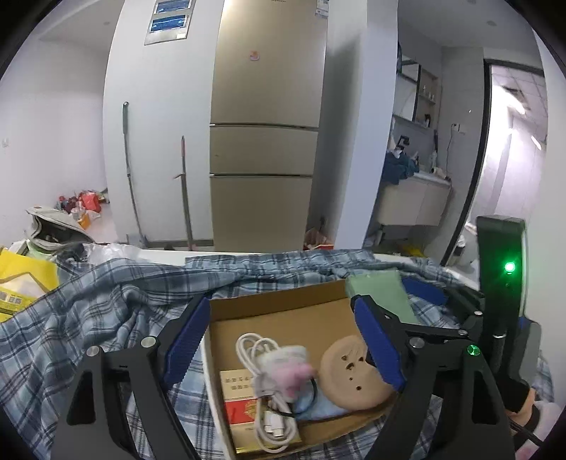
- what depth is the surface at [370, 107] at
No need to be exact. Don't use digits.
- one hundred centimetres
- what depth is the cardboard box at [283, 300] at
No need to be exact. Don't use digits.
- twenty-seven centimetres
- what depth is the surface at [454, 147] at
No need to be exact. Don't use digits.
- one hundred forty centimetres
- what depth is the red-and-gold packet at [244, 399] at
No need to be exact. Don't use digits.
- fifteen centimetres
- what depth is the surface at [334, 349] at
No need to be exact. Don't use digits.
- nineteen centimetres
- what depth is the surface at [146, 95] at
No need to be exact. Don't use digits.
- one hundred three centimetres
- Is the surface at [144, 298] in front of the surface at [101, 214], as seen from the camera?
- yes
